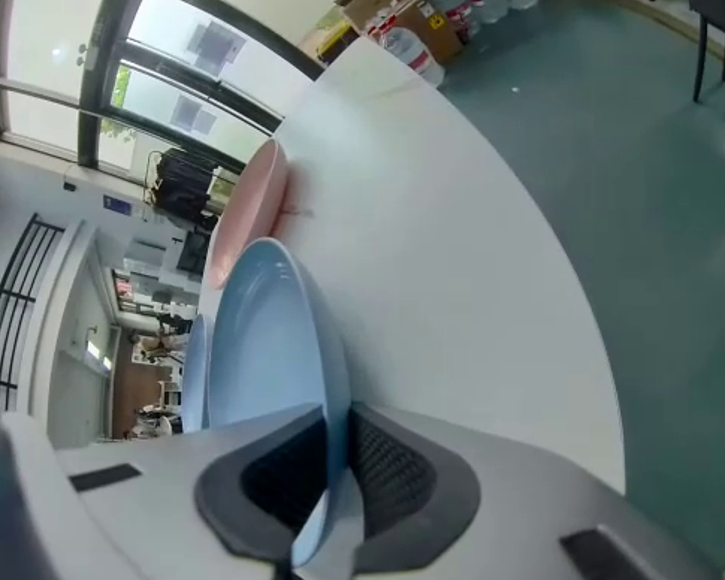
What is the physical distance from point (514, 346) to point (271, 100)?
123.43 inches

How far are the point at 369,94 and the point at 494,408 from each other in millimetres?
290

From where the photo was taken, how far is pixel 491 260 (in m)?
0.096

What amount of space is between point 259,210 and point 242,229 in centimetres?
18.8

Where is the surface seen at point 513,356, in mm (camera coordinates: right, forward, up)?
(61, 81, -26)

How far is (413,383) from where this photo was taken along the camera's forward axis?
0.352ft

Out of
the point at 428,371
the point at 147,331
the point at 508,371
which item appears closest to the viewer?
the point at 508,371

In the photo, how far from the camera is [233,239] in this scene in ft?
1.294

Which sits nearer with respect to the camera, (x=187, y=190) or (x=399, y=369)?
(x=399, y=369)

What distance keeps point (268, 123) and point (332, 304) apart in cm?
310.8

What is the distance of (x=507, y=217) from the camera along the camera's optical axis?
0.094 metres

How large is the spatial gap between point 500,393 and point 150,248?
493.9 cm

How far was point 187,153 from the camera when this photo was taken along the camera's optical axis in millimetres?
2141

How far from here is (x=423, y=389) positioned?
0.338 feet

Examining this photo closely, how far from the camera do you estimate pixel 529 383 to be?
74 mm

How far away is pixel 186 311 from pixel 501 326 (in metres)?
6.840

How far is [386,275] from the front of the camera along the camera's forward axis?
0.443 feet

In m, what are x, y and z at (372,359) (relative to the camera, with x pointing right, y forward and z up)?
(0.006, 0.127, -0.040)

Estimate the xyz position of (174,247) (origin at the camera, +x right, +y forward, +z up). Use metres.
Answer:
(-3.276, 3.202, 0.776)

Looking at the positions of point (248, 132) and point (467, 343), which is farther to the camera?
point (248, 132)

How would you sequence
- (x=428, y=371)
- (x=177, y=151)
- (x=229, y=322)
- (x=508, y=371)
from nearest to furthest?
(x=508, y=371)
(x=428, y=371)
(x=229, y=322)
(x=177, y=151)

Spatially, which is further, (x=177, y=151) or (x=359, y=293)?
(x=177, y=151)

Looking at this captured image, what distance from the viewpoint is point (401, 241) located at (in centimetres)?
13.4
